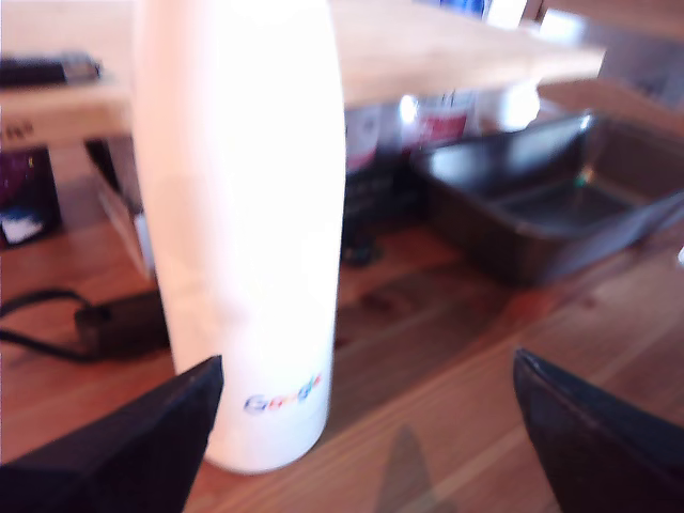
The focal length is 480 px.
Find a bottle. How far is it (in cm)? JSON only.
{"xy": [238, 106], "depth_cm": 12.6}
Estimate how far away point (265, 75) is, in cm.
12.5
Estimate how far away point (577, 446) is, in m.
0.100
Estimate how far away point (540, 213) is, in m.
0.442
